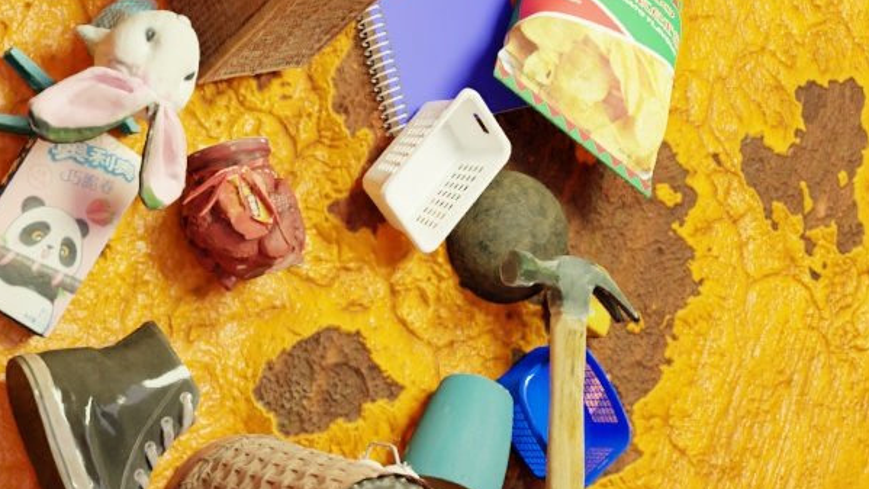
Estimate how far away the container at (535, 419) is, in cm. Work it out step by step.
Edges: (586, 349), (585, 486)
True span ≈ 12.1 cm
Span in pixels = √((586 − 585)² + (486 − 349)²) = 137 px
Focal length ≈ 1330 px
Depth = focal length × true span / span in pixels = 1330 × 12.1 / 137 = 117.5 cm
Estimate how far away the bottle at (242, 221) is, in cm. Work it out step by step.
Edges: (212, 145), (259, 276)
True span ≈ 10.8 cm
Span in pixels = √((259 − 212)² + (276 − 145)²) = 139 px
Depth = focal length × true span / span in pixels = 1330 × 10.8 / 139 = 103.3 cm
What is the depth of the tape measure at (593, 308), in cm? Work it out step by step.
Edges: (587, 260), (587, 336)
True span ≈ 6.9 cm
Span in pixels = 336 − 260 = 76 px
Depth = focal length × true span / span in pixels = 1330 × 6.9 / 76 = 120.8 cm
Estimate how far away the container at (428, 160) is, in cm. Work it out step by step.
Edges: (489, 108), (389, 222)
True span ≈ 12.9 cm
Span in pixels = √((489 − 389)² + (222 − 108)²) = 152 px
Depth = focal length × true span / span in pixels = 1330 × 12.9 / 152 = 112.9 cm
